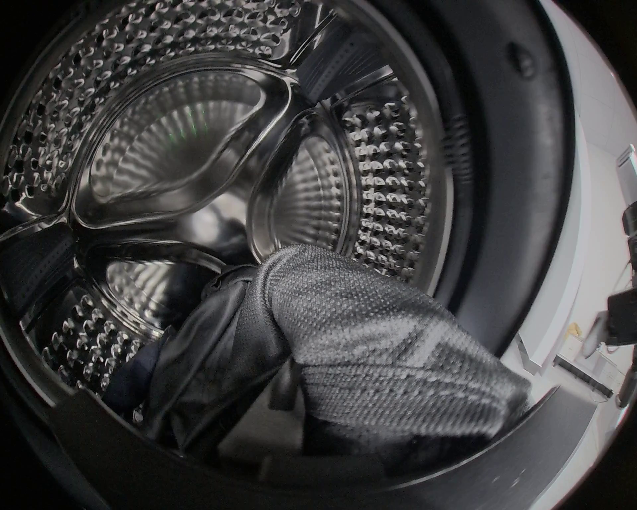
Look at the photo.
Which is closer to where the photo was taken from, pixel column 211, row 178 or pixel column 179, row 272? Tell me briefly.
Going with pixel column 211, row 178.

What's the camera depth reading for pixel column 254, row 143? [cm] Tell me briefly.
Looks like 19.9 cm.

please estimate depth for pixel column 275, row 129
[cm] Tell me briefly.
Around 20.8 cm.

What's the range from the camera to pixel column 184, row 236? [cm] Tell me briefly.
19.4 cm, roughly.

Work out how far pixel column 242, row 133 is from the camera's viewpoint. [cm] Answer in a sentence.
Its depth is about 18.8 cm.

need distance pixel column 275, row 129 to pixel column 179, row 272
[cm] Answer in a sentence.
It's about 25.2 cm.

